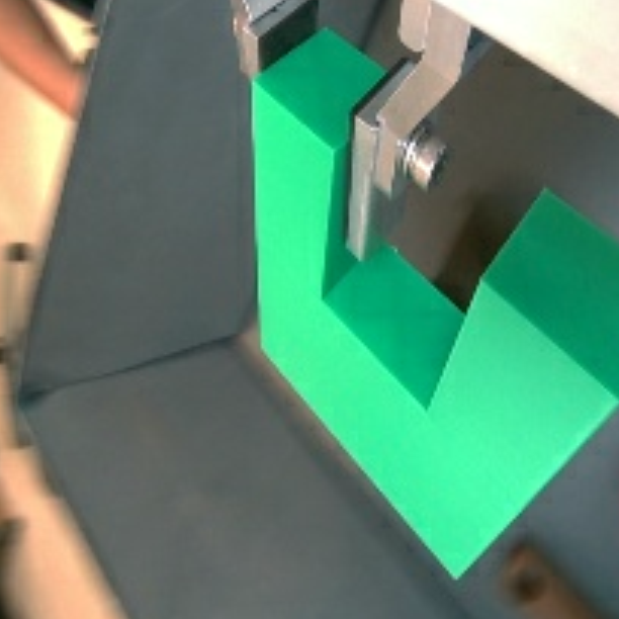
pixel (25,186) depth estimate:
195 cm.
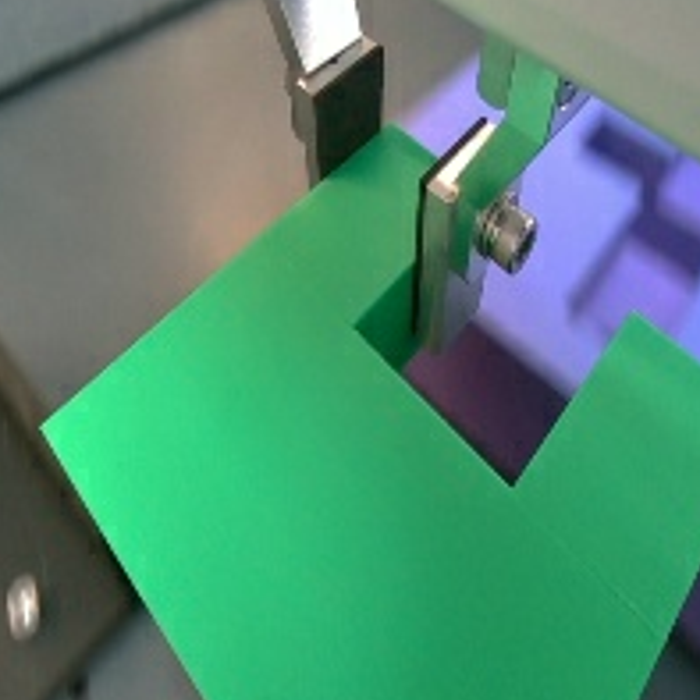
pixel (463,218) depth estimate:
11 cm.
